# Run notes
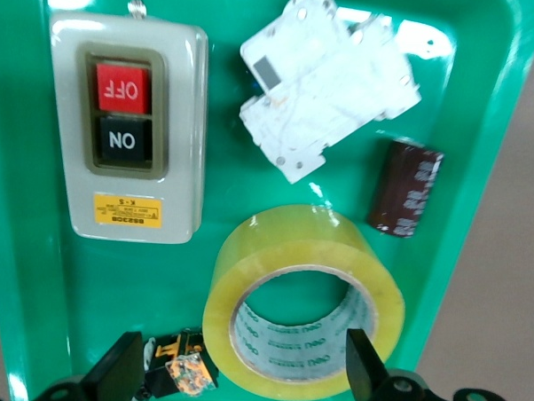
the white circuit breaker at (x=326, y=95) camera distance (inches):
6.2
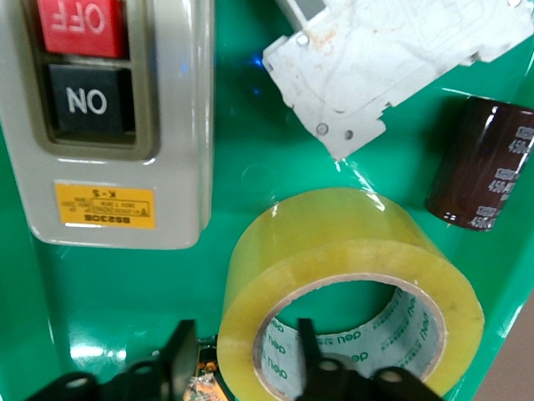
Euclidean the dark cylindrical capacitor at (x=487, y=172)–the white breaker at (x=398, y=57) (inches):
2.4
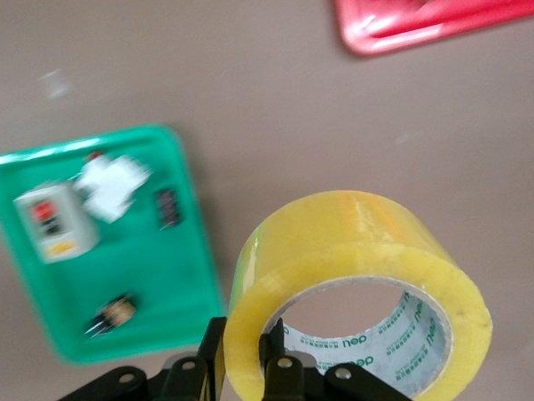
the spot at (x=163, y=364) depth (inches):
22.3
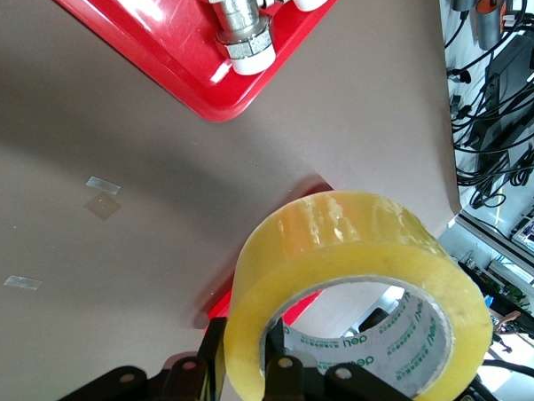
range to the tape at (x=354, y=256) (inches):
4.7
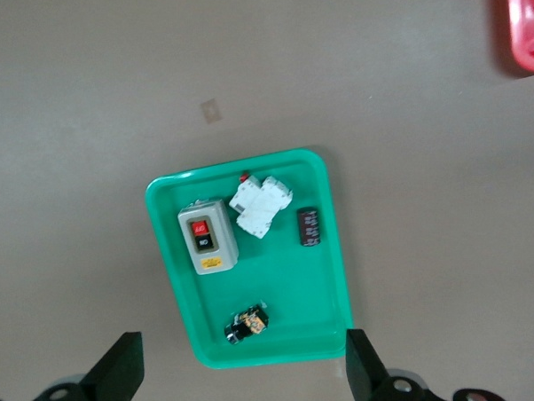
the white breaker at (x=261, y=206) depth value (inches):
18.5
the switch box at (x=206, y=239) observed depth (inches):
18.7
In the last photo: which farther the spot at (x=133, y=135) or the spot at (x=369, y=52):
spot at (x=133, y=135)
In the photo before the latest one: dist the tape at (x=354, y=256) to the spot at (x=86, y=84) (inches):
10.2
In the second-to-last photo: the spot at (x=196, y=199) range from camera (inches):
16.5
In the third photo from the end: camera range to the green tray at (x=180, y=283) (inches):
20.7
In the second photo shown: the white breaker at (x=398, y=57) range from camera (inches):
4.2
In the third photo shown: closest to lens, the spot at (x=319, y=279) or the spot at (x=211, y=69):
spot at (x=319, y=279)
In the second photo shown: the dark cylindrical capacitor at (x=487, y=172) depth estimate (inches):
5.2
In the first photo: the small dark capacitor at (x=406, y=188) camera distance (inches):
7.2
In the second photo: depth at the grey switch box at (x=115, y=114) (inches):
3.7
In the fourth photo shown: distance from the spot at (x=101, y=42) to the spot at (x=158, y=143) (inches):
4.1
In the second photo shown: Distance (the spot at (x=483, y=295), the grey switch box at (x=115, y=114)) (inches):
7.0
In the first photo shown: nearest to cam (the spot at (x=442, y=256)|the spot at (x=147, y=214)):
spot at (x=147, y=214)
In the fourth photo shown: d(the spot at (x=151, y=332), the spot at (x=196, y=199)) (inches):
10.0
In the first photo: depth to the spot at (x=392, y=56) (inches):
6.0
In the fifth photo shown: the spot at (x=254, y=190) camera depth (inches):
18.3
